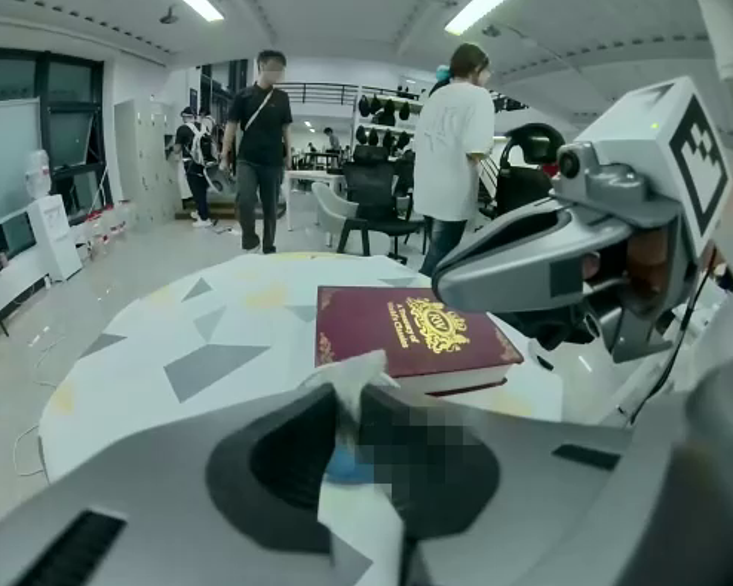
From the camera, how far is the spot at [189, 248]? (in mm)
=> 1964 millimetres.
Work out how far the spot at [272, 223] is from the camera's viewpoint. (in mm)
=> 1785 millimetres.
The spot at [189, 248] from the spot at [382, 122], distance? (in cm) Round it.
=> 295 centimetres.
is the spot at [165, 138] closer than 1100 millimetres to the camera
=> No.
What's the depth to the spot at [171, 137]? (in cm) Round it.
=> 217 centimetres.
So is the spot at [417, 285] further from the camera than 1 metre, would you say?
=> No.
